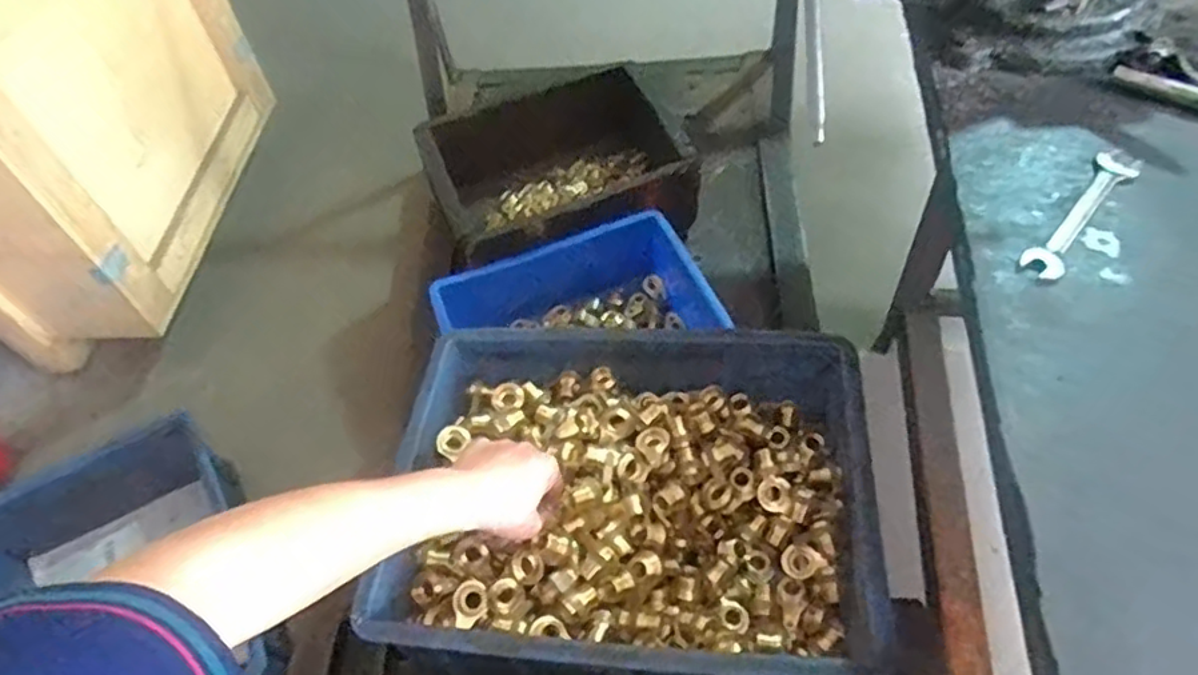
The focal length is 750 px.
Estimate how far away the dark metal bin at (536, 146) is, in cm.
114.1
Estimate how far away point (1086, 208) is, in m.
0.531
